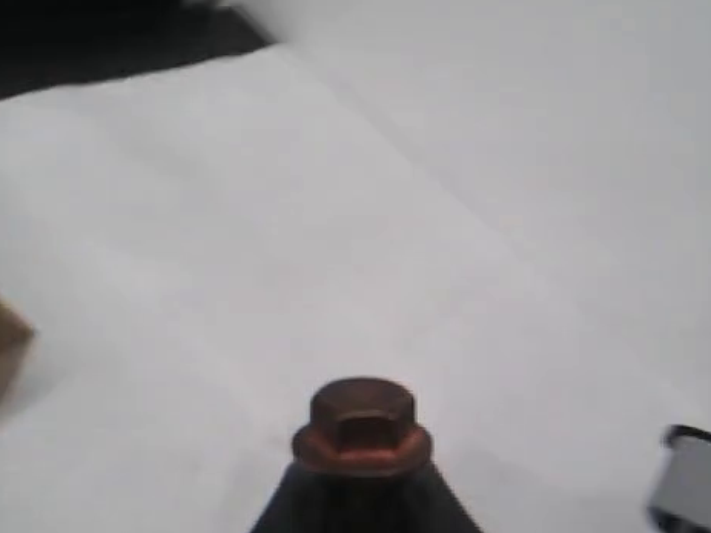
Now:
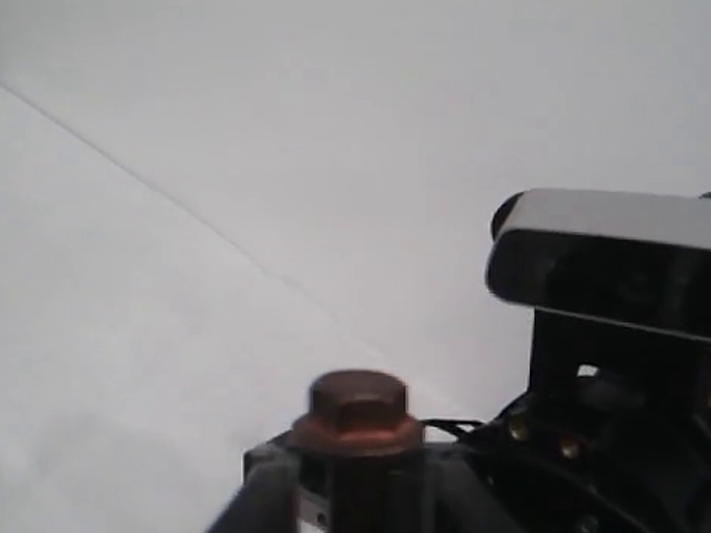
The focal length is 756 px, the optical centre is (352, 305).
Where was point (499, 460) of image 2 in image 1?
moved
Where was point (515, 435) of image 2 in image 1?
moved
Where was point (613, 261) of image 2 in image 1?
moved
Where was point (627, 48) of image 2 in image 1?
out of view
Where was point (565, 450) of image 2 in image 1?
moved
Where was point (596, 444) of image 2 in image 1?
moved
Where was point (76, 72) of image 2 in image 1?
[365, 44]
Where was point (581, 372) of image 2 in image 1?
moved
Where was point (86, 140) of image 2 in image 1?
[367, 110]
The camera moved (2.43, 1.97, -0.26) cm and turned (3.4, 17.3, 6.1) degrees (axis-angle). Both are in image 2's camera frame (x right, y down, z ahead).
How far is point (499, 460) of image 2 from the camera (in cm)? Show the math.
Same point in image 1: it moved, so can't triangulate
Estimated depth ~ 17.7 cm
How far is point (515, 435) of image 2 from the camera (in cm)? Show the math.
Same point in image 1: it moved, so can't triangulate
Estimated depth ~ 18.3 cm
